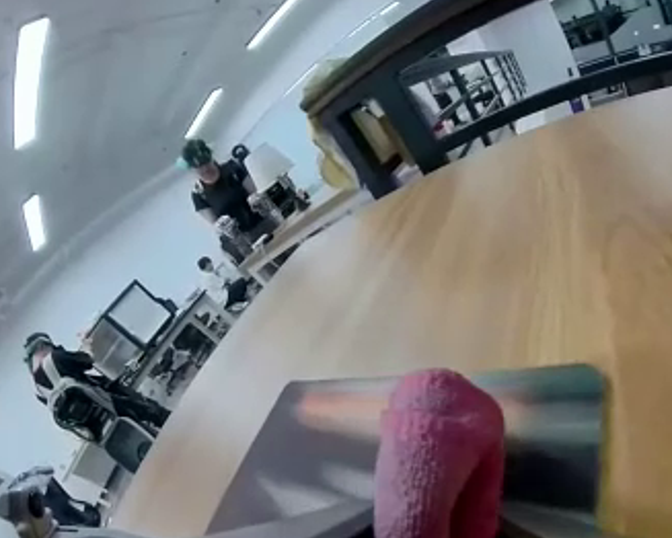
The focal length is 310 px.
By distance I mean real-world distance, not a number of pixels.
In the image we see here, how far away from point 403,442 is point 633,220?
7.63 inches

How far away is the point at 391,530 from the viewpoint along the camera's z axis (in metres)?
0.057

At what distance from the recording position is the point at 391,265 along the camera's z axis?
12.46 inches

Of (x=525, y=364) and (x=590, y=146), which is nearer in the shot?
(x=525, y=364)

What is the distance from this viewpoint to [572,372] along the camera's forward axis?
0.097 m

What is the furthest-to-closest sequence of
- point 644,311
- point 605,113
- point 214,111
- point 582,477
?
point 214,111
point 605,113
point 644,311
point 582,477

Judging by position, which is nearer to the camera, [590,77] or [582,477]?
[582,477]

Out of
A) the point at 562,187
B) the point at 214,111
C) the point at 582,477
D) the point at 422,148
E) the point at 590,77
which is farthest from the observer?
the point at 214,111

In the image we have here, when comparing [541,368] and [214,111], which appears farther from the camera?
[214,111]

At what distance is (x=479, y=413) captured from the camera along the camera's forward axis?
78 millimetres

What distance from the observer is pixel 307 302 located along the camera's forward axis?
15.96 inches

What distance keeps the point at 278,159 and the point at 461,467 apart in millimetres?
1576

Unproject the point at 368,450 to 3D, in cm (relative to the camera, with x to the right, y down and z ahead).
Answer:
(1.3, 9.3, 14.2)

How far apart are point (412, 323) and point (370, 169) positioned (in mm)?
594

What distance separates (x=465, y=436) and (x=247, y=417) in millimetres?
252

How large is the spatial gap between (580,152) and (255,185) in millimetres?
1459

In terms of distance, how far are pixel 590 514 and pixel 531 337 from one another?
3.50 inches

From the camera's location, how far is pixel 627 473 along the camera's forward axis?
5.4 centimetres

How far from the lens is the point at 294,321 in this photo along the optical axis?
381 millimetres

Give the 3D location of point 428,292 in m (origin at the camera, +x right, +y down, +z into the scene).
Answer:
(0.069, 0.016, 0.227)

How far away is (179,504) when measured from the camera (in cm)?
24.4

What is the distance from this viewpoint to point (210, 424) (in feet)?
1.078

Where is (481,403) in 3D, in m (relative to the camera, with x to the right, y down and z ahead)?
(0.043, 0.040, 0.080)
